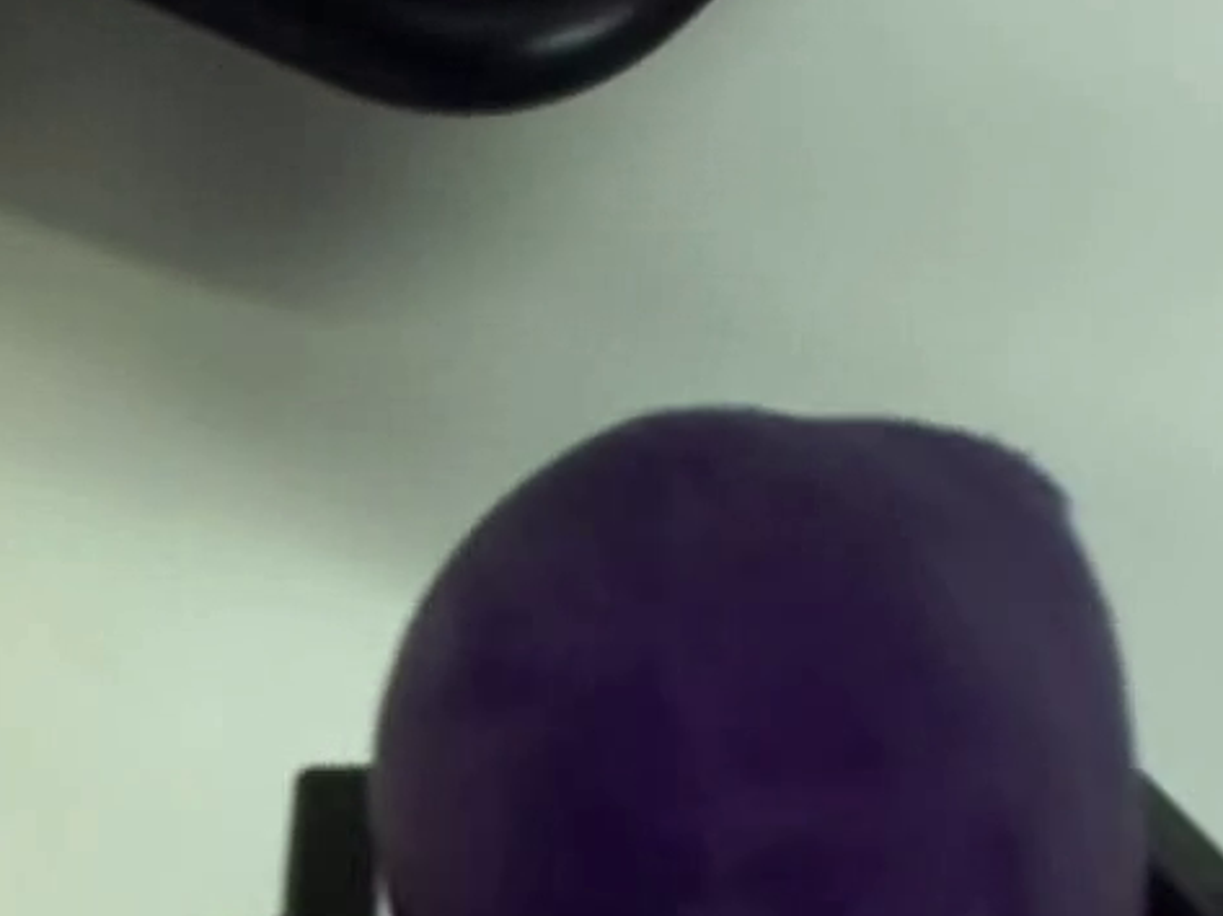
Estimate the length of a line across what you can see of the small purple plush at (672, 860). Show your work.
Actual span ≈ 5.2 cm
Endpoints: (381, 860), (1141, 860)
Apparent span = 1141 − 381 = 760 px
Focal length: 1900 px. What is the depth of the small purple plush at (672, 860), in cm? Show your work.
Depth = focal length × actual span ÷ apparent span = 1900 × 5.2 ÷ 760 = 13.0 cm
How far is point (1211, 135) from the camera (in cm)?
23.1
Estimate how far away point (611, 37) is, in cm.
19.4
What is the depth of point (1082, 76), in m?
0.226
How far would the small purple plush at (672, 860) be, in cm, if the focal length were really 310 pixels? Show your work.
Depth = focal length × actual span ÷ apparent span = 310 × 5.2 ÷ 760 = 2.1 cm
